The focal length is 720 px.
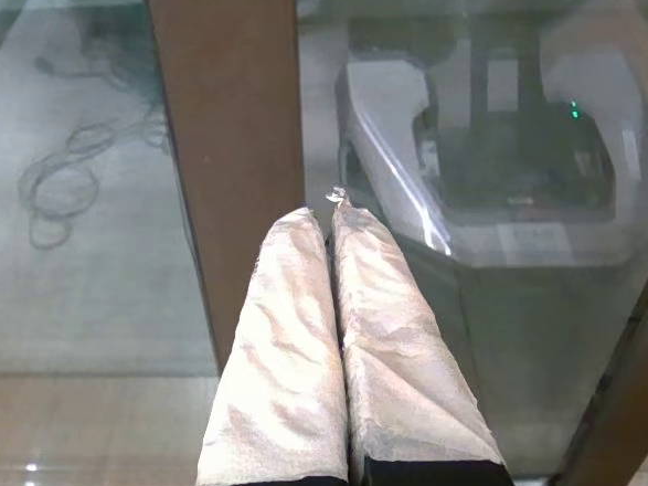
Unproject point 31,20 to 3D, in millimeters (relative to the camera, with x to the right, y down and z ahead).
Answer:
(-202, -153, 480)

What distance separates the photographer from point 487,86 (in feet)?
1.76

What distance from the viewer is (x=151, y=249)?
66.7 cm

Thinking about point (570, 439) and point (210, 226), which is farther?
point (570, 439)

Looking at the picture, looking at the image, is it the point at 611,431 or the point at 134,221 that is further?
the point at 611,431

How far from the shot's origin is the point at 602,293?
707 mm

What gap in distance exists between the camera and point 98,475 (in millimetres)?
966

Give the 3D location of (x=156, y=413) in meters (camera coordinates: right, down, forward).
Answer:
(-0.205, 0.207, 0.842)

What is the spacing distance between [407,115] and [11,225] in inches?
14.49

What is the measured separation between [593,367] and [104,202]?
544 millimetres

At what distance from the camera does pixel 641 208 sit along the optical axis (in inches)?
24.62

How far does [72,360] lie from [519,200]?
498mm

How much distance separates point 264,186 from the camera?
1.688 ft

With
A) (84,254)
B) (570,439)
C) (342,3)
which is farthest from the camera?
(570,439)

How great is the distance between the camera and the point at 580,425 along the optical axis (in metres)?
0.89

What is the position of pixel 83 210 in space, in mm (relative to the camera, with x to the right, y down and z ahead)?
(-212, -28, 611)

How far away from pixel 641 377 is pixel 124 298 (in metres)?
0.55

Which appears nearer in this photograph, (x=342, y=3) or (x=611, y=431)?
(x=342, y=3)

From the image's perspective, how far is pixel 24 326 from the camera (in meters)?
0.73

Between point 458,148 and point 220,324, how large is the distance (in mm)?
253

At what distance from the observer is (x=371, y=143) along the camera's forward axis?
56.7 cm

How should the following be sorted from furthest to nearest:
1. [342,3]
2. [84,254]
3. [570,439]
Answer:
[570,439] > [84,254] > [342,3]

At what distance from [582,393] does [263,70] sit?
1.922 ft
